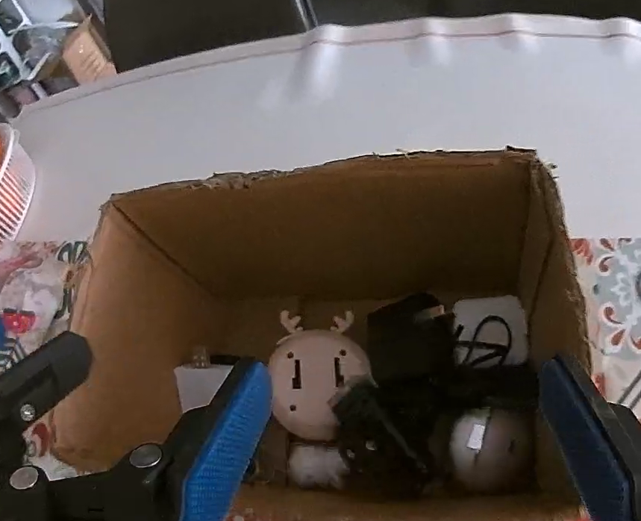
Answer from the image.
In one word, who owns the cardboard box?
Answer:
Unknown
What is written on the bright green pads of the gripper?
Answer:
The pads are blue, not green.
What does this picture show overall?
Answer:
A gripper with blue-padded fingers is held over an open container with assorted small items and dark cables inside, set on a surface with a floral pattern and a plain white area.
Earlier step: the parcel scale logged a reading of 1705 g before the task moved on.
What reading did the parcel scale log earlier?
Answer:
1705 g
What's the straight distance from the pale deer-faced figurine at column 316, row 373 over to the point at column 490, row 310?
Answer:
0.113 meters
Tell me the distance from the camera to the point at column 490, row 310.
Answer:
0.261 meters
